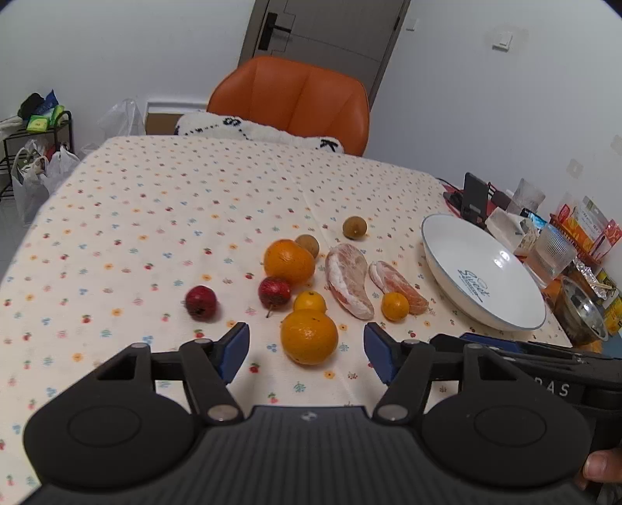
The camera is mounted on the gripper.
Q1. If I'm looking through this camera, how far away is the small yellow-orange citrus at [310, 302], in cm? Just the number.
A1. 21.5

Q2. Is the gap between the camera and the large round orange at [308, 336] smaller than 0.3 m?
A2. yes

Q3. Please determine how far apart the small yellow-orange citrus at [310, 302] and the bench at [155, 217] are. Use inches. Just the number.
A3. 7.3

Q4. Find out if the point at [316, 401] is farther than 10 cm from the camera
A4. yes

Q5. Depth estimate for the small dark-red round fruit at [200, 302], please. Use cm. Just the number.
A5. 18.9

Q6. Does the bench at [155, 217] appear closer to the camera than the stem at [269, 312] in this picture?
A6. no

